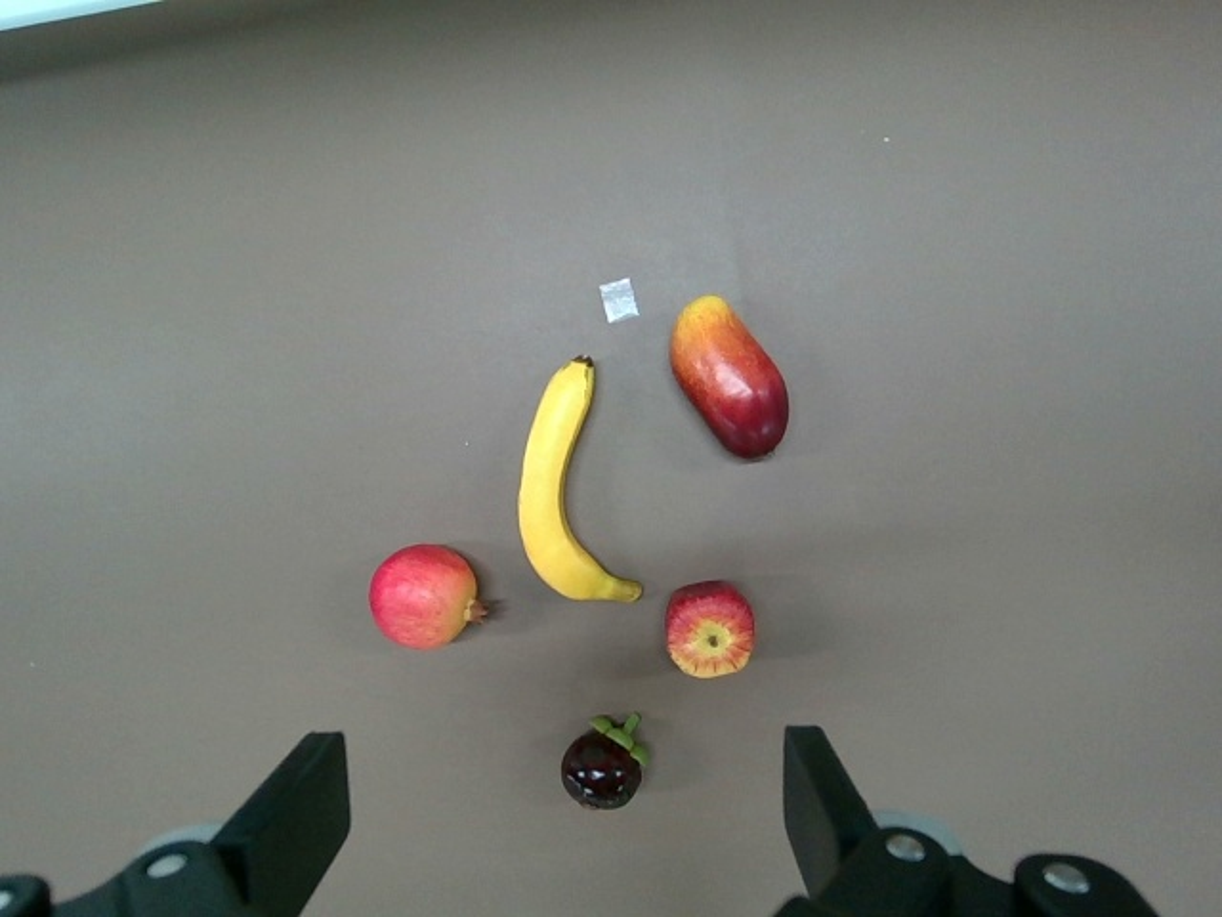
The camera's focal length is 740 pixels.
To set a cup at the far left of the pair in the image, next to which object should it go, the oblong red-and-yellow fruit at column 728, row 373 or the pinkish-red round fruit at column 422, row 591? the pinkish-red round fruit
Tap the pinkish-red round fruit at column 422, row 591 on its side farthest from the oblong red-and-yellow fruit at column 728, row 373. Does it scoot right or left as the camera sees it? right
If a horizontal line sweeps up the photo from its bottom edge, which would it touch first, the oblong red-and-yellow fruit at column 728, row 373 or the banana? the banana
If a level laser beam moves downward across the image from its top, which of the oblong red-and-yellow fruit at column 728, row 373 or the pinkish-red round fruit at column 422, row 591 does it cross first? the oblong red-and-yellow fruit
